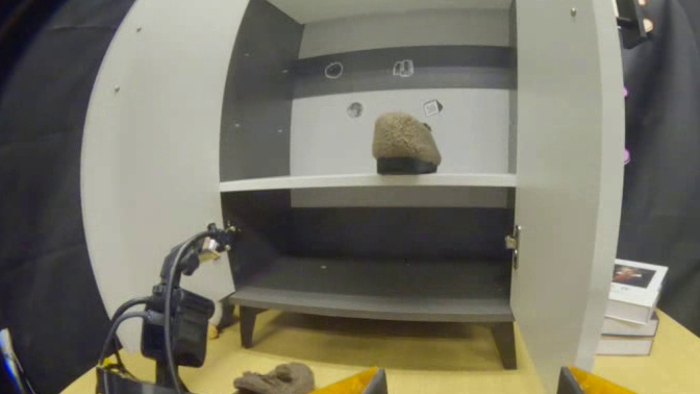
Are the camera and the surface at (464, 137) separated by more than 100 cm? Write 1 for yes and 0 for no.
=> 0
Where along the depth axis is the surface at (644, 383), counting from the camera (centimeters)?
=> It's 26.6 cm away.
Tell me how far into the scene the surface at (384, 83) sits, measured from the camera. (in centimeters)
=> Approximately 69.4 cm.
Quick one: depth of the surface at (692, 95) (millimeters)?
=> That's 573 mm.
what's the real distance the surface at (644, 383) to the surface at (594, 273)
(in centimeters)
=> I get 39.6 cm.
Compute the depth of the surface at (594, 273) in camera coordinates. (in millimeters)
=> Somewhere near 145 mm.
